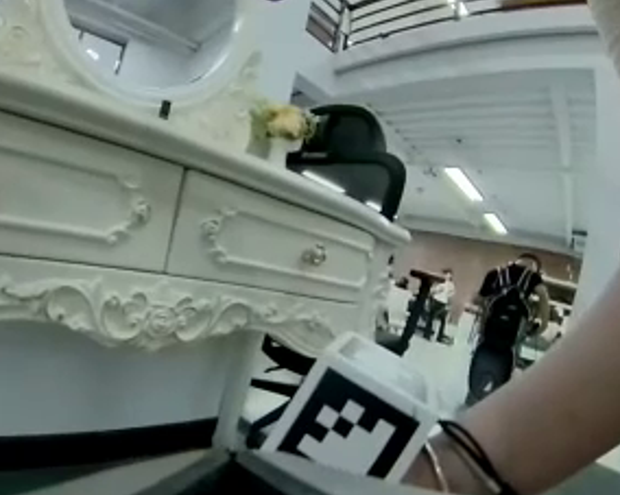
pixel x=219, y=282 depth value - 15.4 inches
measured depth of pixel x=315, y=75 - 124.9 inches
deeper of pixel x=520, y=97 and pixel x=365, y=408 - Pixel x=520, y=97
pixel x=177, y=230 camera depth - 13.5 inches
depth of pixel x=396, y=203 - 36.5 inches
